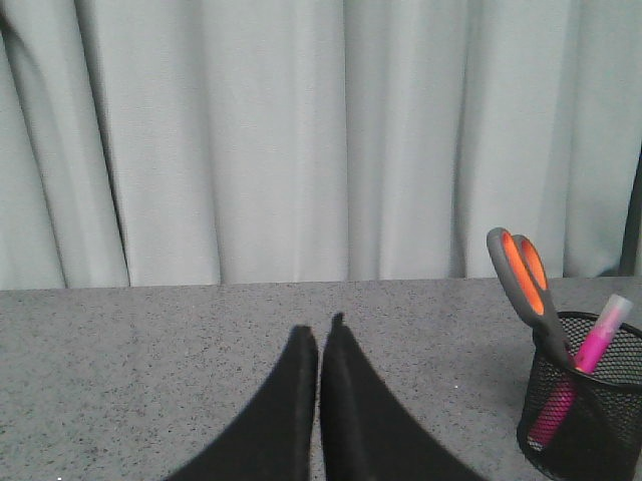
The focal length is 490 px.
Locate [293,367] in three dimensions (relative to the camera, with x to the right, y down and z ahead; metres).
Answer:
(-0.005, 0.027, 0.089)

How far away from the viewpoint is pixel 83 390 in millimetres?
433

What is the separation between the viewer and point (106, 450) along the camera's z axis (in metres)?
0.375

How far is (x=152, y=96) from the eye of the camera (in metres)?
0.518

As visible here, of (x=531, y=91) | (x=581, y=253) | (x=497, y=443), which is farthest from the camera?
(x=581, y=253)

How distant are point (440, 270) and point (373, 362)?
21.1cm

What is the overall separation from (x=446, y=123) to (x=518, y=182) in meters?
0.111

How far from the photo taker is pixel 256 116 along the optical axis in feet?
1.839

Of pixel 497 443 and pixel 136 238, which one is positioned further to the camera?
pixel 136 238

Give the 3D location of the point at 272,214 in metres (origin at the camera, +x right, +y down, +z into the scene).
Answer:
(-0.060, -0.007, 0.602)

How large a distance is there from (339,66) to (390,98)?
7.4cm

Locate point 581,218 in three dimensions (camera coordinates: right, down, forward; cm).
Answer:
(34.4, -0.2, 66.1)

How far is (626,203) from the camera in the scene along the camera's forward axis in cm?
65.5

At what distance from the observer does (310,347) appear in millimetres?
98

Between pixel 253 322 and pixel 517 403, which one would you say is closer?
pixel 517 403

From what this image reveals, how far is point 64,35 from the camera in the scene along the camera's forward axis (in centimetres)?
48.8

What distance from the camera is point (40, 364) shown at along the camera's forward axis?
464 millimetres

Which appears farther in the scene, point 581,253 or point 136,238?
point 581,253

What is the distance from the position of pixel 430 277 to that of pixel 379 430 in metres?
0.592

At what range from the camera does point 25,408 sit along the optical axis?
1.351 ft

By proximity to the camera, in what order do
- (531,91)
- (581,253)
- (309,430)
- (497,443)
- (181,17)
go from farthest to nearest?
(581,253) > (531,91) > (181,17) > (497,443) > (309,430)

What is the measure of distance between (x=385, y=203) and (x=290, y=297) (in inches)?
6.30

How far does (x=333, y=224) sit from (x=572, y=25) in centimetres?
32.8
